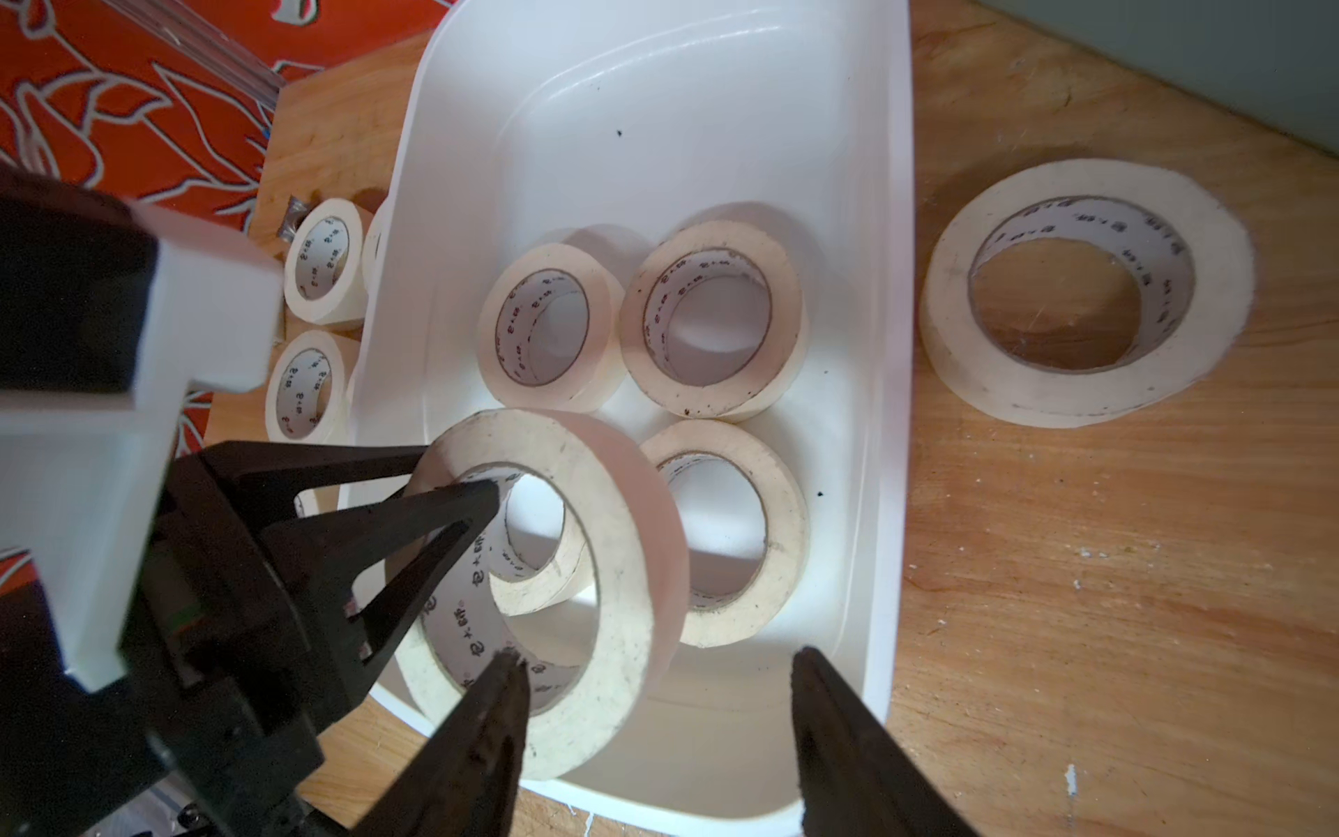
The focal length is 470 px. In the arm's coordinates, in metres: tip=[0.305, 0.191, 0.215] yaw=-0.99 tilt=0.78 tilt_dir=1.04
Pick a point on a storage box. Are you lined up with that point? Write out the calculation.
Storage box: at (653, 109)
Going straight down, the gripper lands at: (784, 583)
Gap right in the picture: about -0.089 m
Gap up in the picture: about 0.325 m
Picture right, in the arm's axes = (cos(yaw), sin(yaw)) = (cos(-0.99), sin(-0.99)) = (0.549, -0.836)
Picture up, in the arm's axes = (-sin(yaw), cos(yaw)) = (0.836, 0.549)
Move = gap right * picture right + gap up * picture up = -0.089 * (0.549, -0.836) + 0.325 * (0.836, 0.549) = (0.223, 0.253) m
Goal = tip + move = (0.305, 0.191) + (0.223, 0.253) = (0.528, 0.444) m
Length of the move = sqrt(0.223^2 + 0.253^2) = 0.337 m
Lined up (within 0.02 m)? 0.337 >= 0.02, so no
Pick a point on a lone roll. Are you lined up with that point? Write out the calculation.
Lone roll: at (1086, 290)
Going straight down, the gripper lands at: (784, 583)
Gap right in the picture: about 0.156 m
Gap up in the picture: about 0.139 m
Picture right, in the arm's axes = (cos(yaw), sin(yaw)) = (cos(-0.99), sin(-0.99)) = (0.549, -0.836)
Picture up, in the arm's axes = (-sin(yaw), cos(yaw)) = (0.836, 0.549)
Move = gap right * picture right + gap up * picture up = 0.156 * (0.549, -0.836) + 0.139 * (0.836, 0.549) = (0.202, -0.054) m
Goal = tip + move = (0.305, 0.191) + (0.202, -0.054) = (0.507, 0.137) m
Length of the move = sqrt(0.202^2 + (-0.054)^2) = 0.209 m
Lined up (within 0.02 m)? 0.209 >= 0.02, so no
